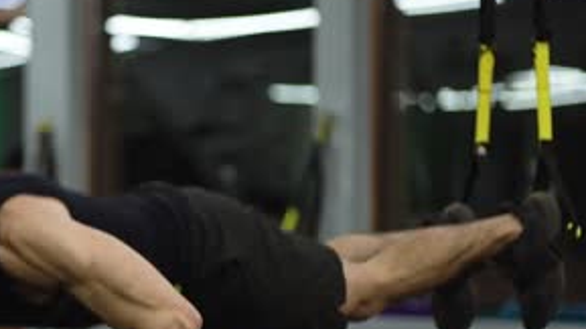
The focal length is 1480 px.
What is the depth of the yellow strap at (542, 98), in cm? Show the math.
Edge pixels: (541, 41), (545, 141)
Physical span ≈ 20.3 cm
Apparent span = √((545 − 541)² + (141 − 41)²) = 100 px
Distance = focal length × physical span / apparent span = 1480 × 20.3 / 100 = 300.4 cm
